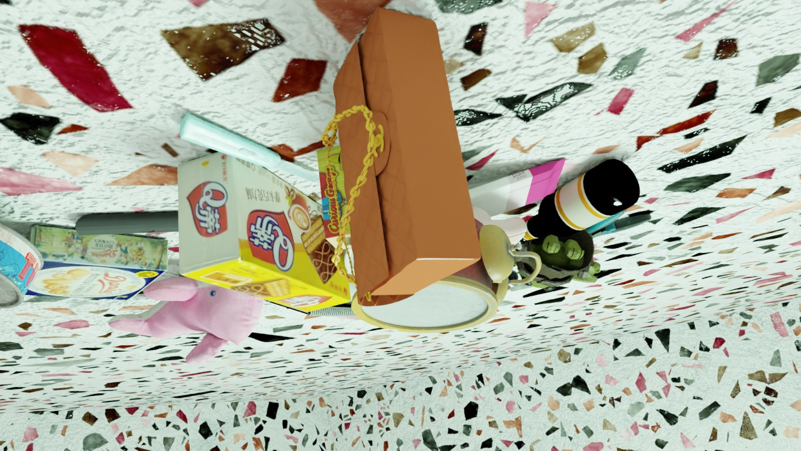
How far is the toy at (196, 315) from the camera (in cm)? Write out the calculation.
Edges: (109, 325), (263, 303)
Actual size ≈ 22.2 cm
Size in the image = √((263 - 109)² + (325 - 303)²) = 156 px
Focal length ≈ 570 px
Distance from the camera = focal length × actual size / size in the image = 570 × 22.2 / 156 = 81.1 cm
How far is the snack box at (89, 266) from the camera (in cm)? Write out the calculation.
Edges: (30, 239), (168, 247)
Actual size ≈ 16.6 cm
Size in the image = √((168 - 30)² + (247 - 239)²) = 138 px
Distance from the camera = focal length × actual size / size in the image = 570 × 16.6 / 138 = 68.6 cm
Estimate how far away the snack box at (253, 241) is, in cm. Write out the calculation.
Edges: (179, 232), (348, 283)
Actual size ≈ 18.5 cm
Size in the image = √((348 - 179)² + (283 - 232)²) = 177 px
Distance from the camera = focal length × actual size / size in the image = 570 × 18.5 / 177 = 59.6 cm
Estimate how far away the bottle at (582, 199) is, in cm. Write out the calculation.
Edges: (524, 239), (633, 173)
Actual size ≈ 15.8 cm
Size in the image = √((633 - 524)² + (239 - 173)²) = 127 px
Distance from the camera = focal length × actual size / size in the image = 570 × 15.8 / 127 = 70.9 cm
